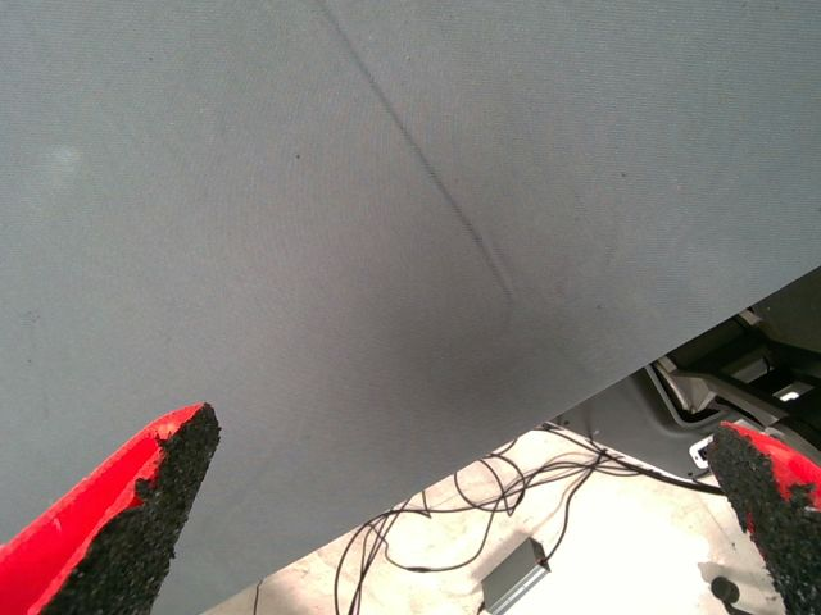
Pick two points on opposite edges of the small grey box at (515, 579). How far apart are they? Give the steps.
Actual size ≈ 10.1 cm
Edges: (500, 563), (526, 591)
Size in pixels = √((526 − 500)² + (591 − 563)²) = 38 px
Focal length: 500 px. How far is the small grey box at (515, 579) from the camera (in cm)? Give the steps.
Depth = focal length × actual size ÷ size in pixels = 500 × 10.1 ÷ 38 = 132.9 cm
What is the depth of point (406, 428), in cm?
25.7
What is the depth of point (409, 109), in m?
0.21
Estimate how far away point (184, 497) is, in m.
0.08
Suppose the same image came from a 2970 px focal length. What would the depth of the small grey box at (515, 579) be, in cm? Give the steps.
Depth = focal length × actual size ÷ size in pixels = 2970 × 10.1 ÷ 38 = 789.4 cm
